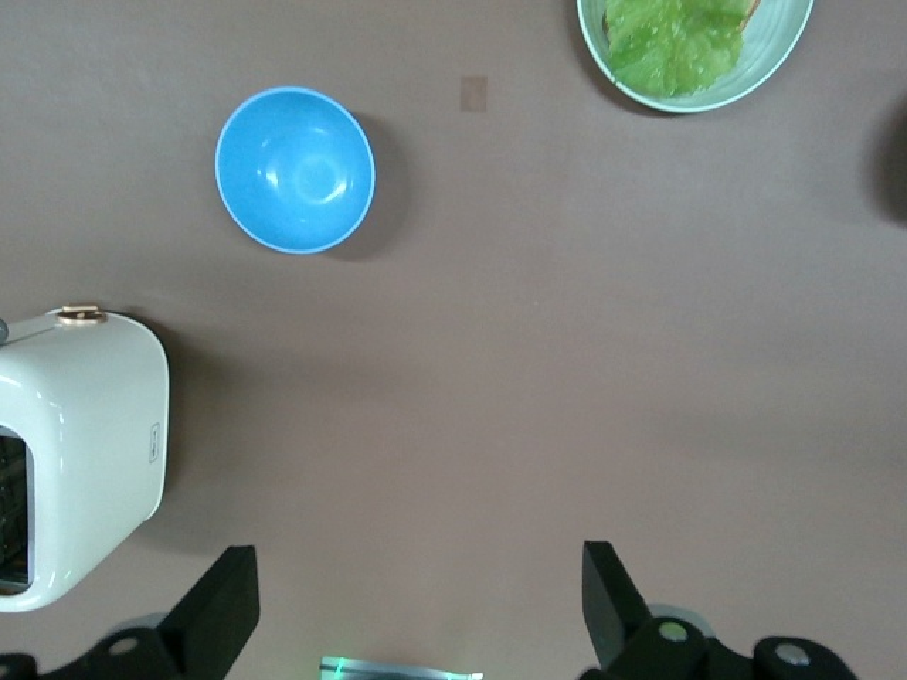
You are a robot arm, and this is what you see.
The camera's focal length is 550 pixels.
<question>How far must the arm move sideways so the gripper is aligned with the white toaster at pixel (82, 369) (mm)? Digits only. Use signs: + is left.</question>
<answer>+294</answer>
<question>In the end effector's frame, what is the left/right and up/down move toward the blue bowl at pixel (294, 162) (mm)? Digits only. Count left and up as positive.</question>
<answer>+139, +199</answer>
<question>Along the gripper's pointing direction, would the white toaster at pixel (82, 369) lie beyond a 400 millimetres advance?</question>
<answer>No</answer>
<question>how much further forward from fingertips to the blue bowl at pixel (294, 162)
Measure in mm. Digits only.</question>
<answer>352</answer>
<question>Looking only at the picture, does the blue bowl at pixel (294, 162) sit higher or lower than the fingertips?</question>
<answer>Higher</answer>
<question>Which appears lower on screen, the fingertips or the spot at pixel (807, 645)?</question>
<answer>The spot at pixel (807, 645)</answer>
